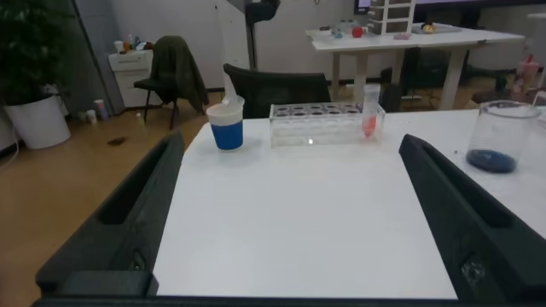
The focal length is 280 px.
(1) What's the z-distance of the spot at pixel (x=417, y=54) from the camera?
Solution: About 2.88 m
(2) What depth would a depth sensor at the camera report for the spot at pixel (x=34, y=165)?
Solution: About 2.17 m
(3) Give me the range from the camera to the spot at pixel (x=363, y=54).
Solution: About 1.72 m
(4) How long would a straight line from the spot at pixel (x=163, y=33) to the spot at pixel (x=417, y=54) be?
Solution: About 2.88 m
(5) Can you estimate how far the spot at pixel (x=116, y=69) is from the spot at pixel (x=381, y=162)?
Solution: About 3.21 m
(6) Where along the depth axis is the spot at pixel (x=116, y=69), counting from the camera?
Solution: About 2.97 m
